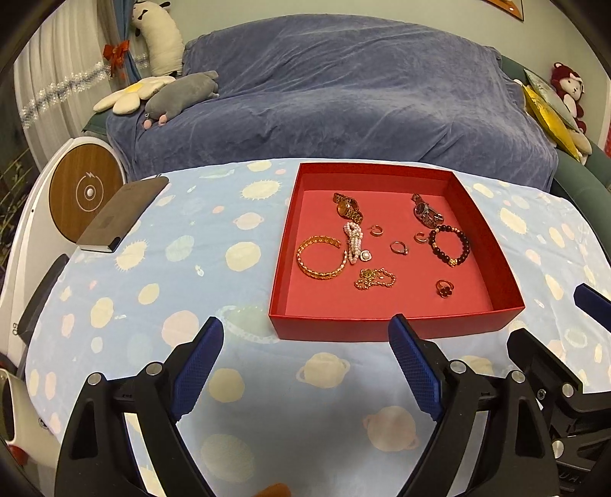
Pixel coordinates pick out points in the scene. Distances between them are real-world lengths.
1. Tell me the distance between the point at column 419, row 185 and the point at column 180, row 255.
Approximately 0.368m
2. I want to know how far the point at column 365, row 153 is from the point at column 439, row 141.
Approximately 0.298m
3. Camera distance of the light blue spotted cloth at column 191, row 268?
Approximately 0.274m
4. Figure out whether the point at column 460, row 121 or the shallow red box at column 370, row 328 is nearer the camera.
The shallow red box at column 370, row 328
